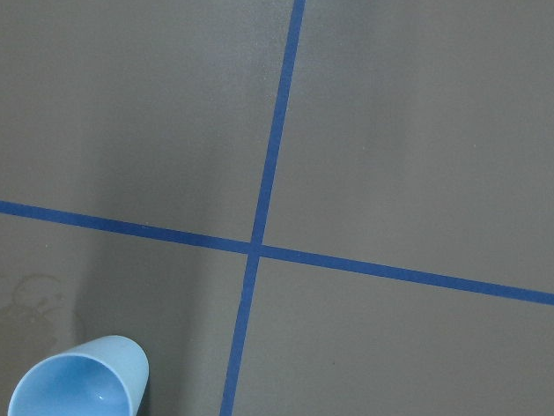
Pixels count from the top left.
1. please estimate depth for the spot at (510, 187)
About 360 mm
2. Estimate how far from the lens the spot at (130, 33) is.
About 343 mm
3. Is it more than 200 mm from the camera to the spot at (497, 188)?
Yes
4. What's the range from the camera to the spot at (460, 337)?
About 354 mm
